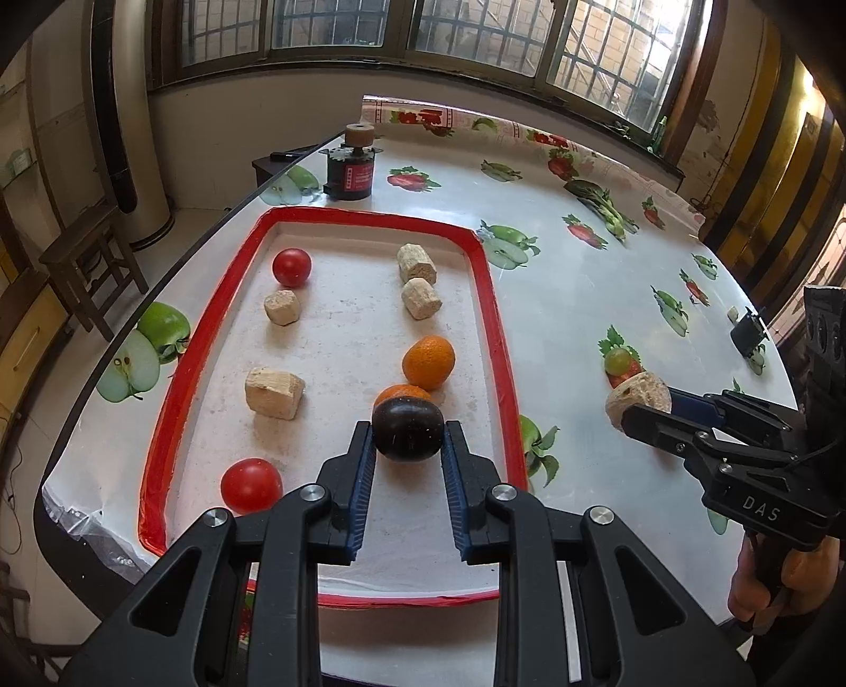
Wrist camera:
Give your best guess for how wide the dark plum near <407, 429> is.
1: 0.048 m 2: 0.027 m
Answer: 2
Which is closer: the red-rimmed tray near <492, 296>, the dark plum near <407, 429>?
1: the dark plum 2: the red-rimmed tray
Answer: 1
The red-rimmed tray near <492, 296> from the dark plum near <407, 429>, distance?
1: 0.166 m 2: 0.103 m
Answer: 1
